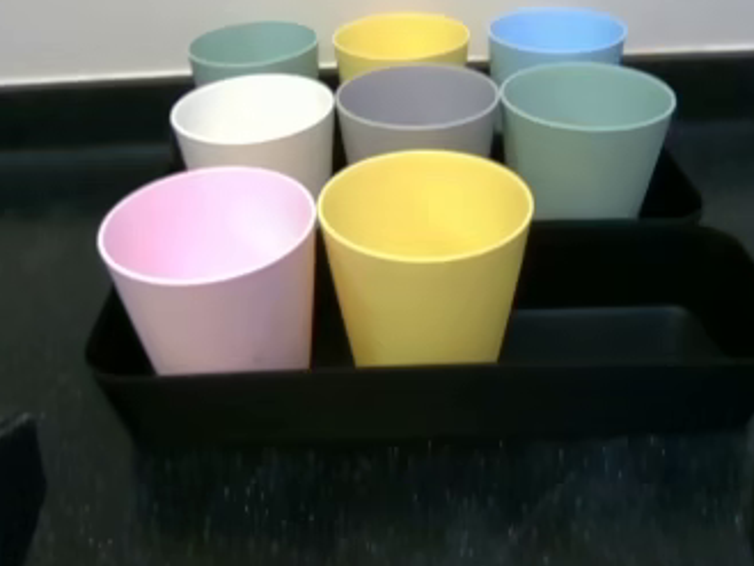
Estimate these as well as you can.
How wide must the gripper open to fit around the yellow cup at (x=425, y=209) (m)? Reply in plain English.
=> The real-world width of the yellow cup at (x=425, y=209) is close to 0.064m.
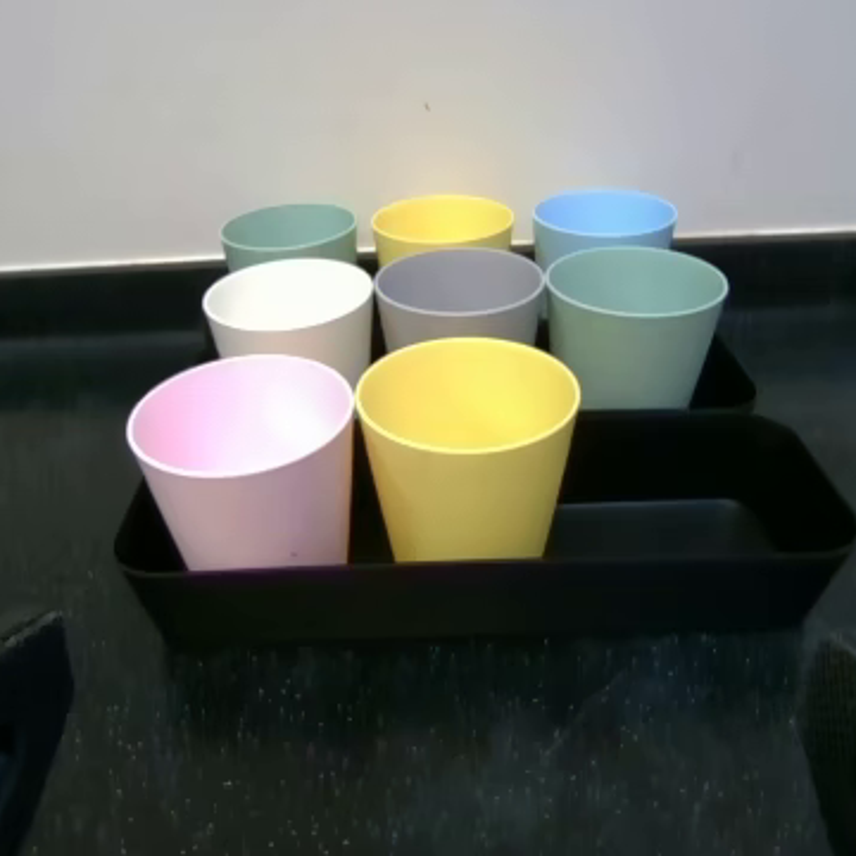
How wide must the gripper open to fit around the pink cup at (x=238, y=429) (m)? Reply in plain English.
=> The real-world width of the pink cup at (x=238, y=429) is close to 0.067m.
